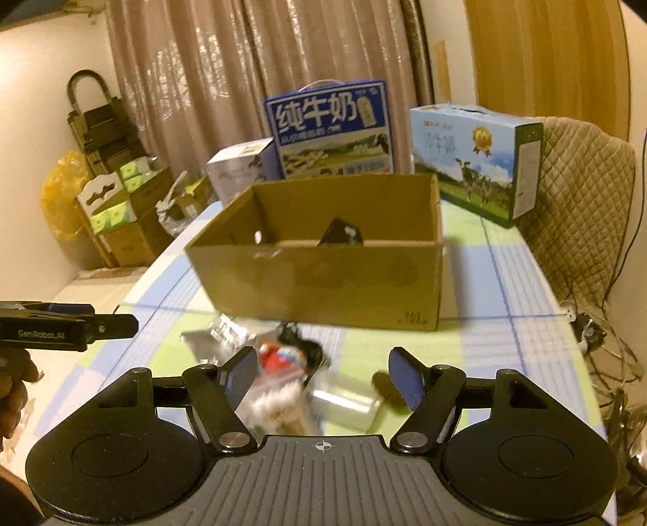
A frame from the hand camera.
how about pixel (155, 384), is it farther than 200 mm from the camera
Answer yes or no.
No.
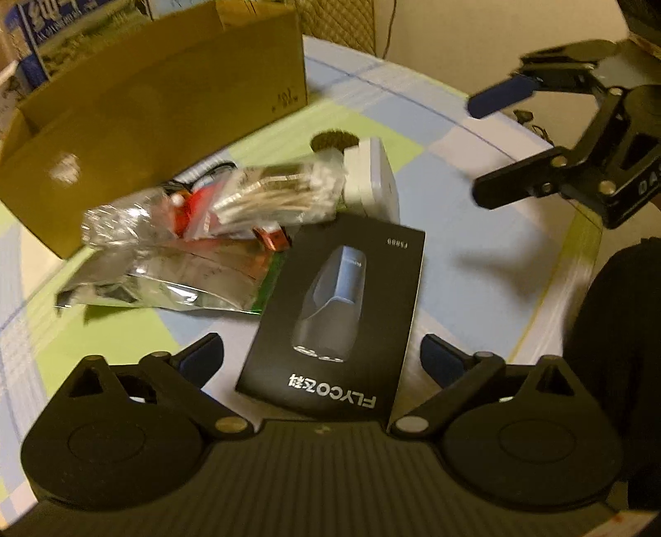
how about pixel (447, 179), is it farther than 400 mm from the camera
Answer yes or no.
No.
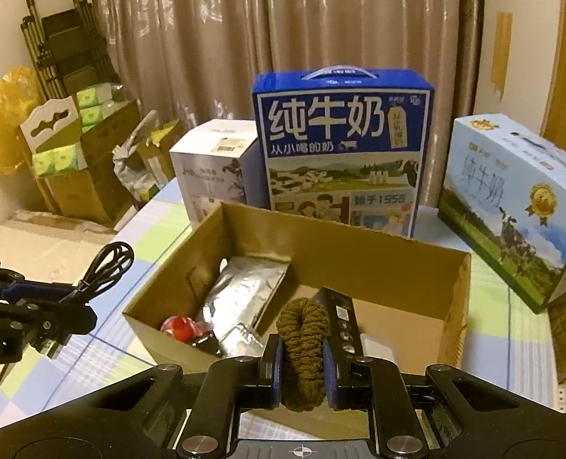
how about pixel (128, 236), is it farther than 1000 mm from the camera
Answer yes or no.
No.
